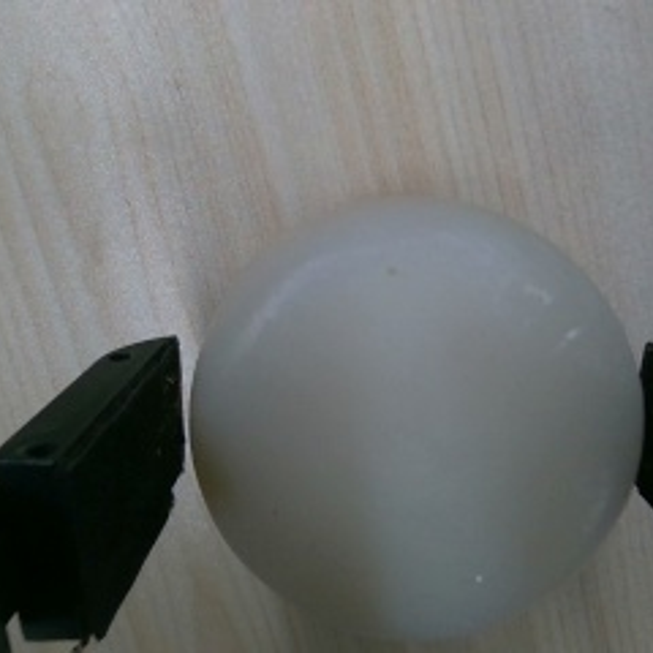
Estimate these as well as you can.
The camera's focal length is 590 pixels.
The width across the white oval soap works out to 6.1 cm.
